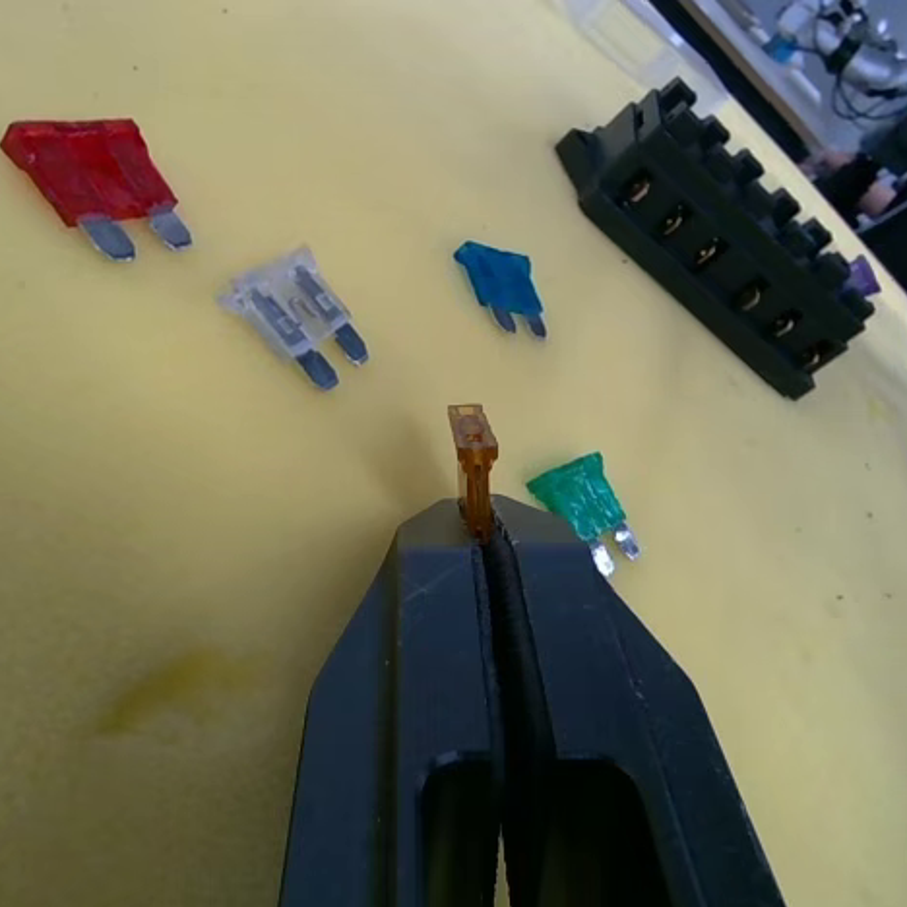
1. Estimate the fuse box at pixel (718, 235)'s real width, not how big it looks in the image. Answer in a sentence.
The true width of the fuse box at pixel (718, 235) is 40mm.
2. Okay, and how long is the fuse box at pixel (718, 235)? Answer in a sentence.
The estimate for the length of the fuse box at pixel (718, 235) is 103mm.
3. Give the depth of the fuse box at pixel (718, 235) relative to the camera. Answer in a sentence.
The range from the camera to the fuse box at pixel (718, 235) is 225mm.
4. From this vantage point, how far off is the orange fuse at pixel (473, 458)? Answer in a sentence.
Along the camera's viewing axis, the orange fuse at pixel (473, 458) is 105mm out.
